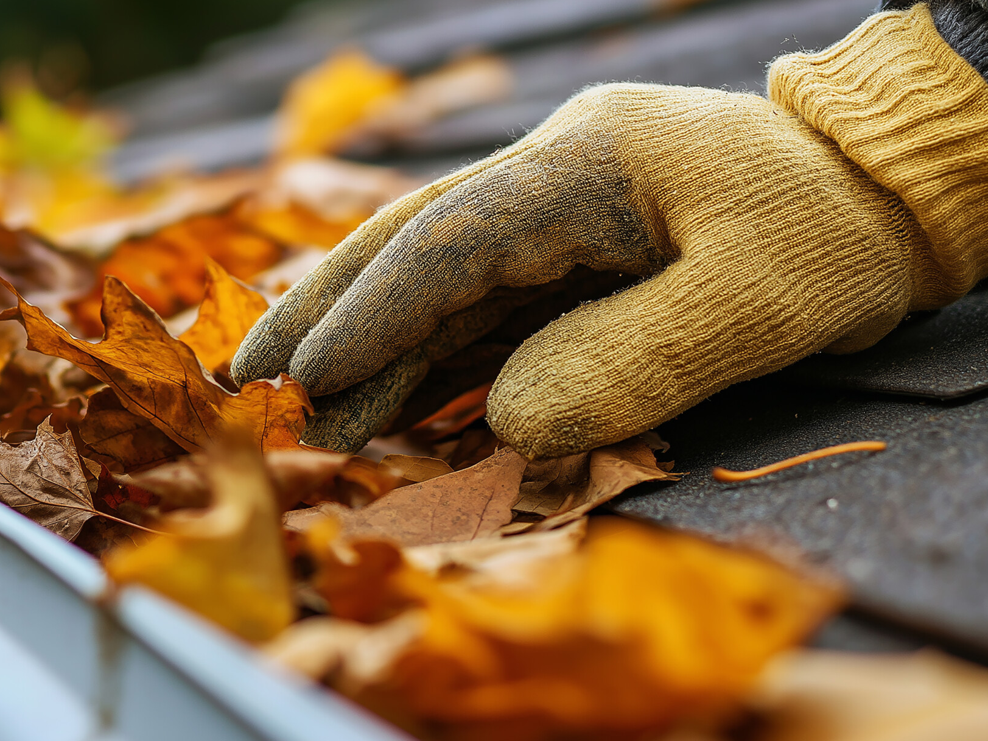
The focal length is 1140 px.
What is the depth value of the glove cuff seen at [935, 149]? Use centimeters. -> 28 centimeters
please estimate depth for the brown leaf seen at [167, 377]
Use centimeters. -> 27 centimeters
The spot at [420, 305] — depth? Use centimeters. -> 28 centimeters
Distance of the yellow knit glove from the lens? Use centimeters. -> 28 centimeters
